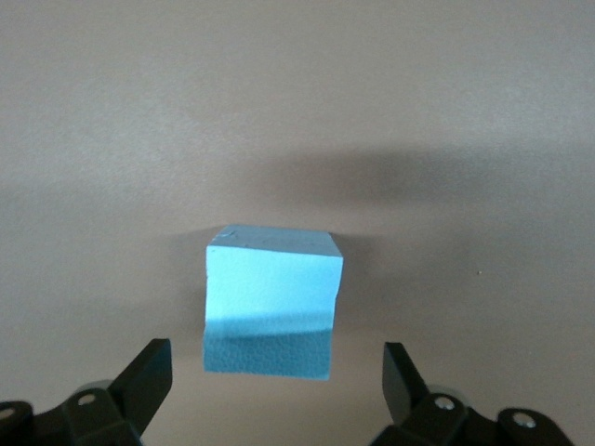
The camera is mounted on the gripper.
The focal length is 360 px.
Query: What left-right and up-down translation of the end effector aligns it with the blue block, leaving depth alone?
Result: Move the gripper 0.1 centimeters to the left and 4.0 centimeters up.
